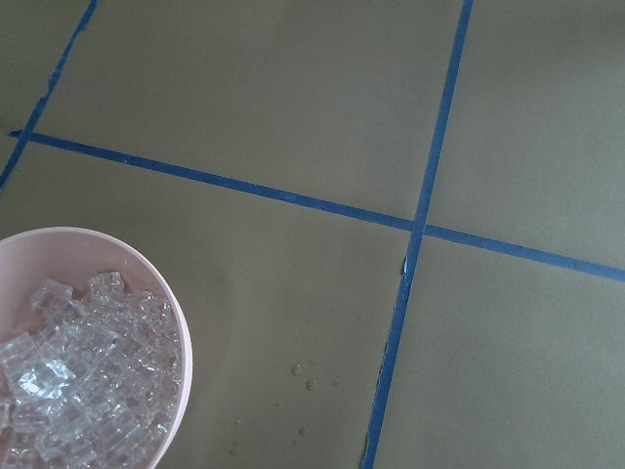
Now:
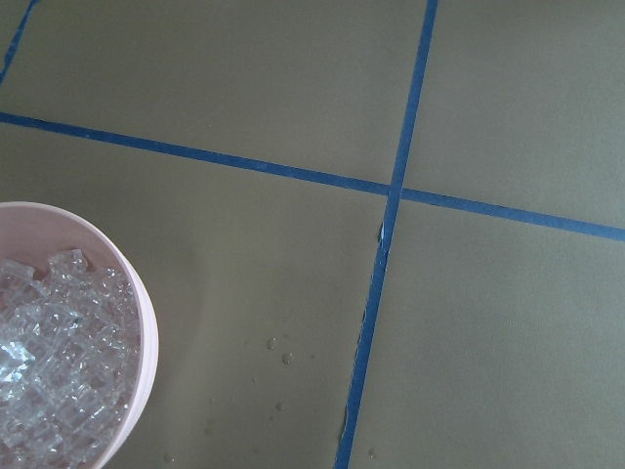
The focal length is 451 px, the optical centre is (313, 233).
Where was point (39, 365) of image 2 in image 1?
[78, 383]
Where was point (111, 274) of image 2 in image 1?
[148, 297]
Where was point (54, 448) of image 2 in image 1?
[88, 465]
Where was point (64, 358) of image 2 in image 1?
[102, 377]
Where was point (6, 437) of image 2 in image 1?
[42, 451]
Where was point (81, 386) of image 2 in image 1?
[118, 405]
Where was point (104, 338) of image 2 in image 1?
[140, 359]
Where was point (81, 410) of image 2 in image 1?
[118, 430]
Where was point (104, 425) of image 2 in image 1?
[137, 444]
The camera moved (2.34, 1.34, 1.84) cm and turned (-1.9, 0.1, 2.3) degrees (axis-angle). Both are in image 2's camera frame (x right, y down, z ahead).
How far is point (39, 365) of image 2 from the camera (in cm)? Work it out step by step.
Same point in image 1: (78, 383)
Lens distortion: small
Without the rotation = (78, 383) rotated by (1.9, -0.1, -2.3) degrees = (85, 376)
Disparity in x = 85 - 39 = 46 px
Pixels from centre = 85 - 313 = -228 px
Depth = (focal length × move right - pixels from centre × move ahead) / disparity = (451 × 2.34 - (-228) × 1.84) / 46 = (1055.34 - (-419.52)) / 46 = 1474.86 / 46 = 32.1 cm
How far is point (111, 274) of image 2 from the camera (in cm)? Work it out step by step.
Same point in image 1: (148, 297)
Lens distortion: small
Without the rotation = (148, 297) rotated by (1.9, -0.1, -2.3) degrees = (150, 288)
Disparity in x = 150 - 111 = 39 px
Pixels from centre = 150 - 313 = -163 px
Depth = (focal length × move right - pixels from centre × move ahead) / disparity = (451 × 2.34 - (-163) × 1.84) / 39 = (1055.34 - (-299.92)) / 39 = 1355.26 / 39 = 34.8 cm
